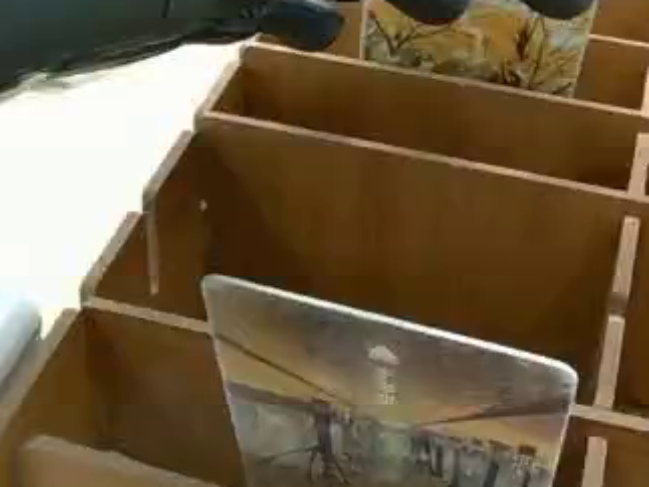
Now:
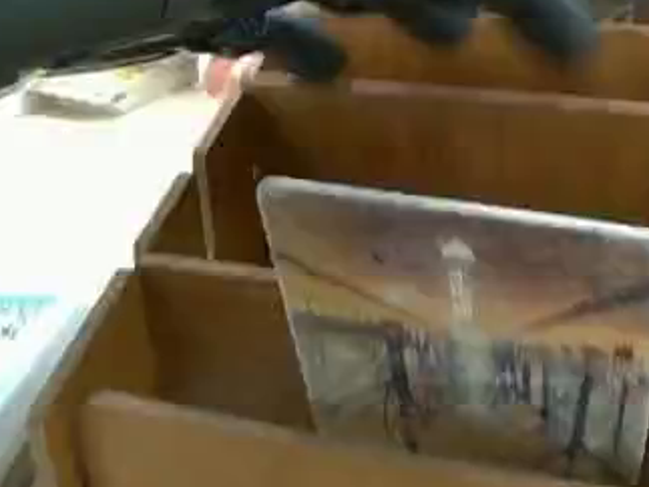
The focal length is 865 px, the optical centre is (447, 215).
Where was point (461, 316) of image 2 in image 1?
[383, 405]
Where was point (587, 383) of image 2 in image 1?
[494, 468]
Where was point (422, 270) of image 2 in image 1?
[351, 365]
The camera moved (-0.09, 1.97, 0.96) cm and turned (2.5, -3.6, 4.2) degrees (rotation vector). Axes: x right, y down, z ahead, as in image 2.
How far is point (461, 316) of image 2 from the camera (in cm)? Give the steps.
Match in image 1: (383, 405)
Lens distortion: small
Without the rotation = (383, 405) rotated by (-2.5, 3.6, -4.2) degrees = (453, 447)
Parallax in y = 447 - 316 = 131 px
Pixels from centre = 447 - 215 = 232 px
Depth = (focal length * move down - pixels from centre * move ahead) / parallax = (865 * 1.97 - 232 * 0.96) / 131 = (1704.05 - 222.72) / 131 = 1481.33 / 131 = 11.3 cm
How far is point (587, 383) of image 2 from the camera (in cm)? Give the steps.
Match in image 1: (494, 468)
Lens distortion: small
Without the rotation = (494, 468) rotated by (-2.5, 3.6, -4.2) degrees = (570, 505)
Parallax in y = 505 - 383 = 122 px
Pixels from centre = 505 - 215 = 290 px
Depth = (focal length * move down - pixels from centre * move ahead) / parallax = (865 * 1.97 - 290 * 0.96) / 122 = (1704.05 - 278.4) / 122 = 1425.65 / 122 = 11.7 cm
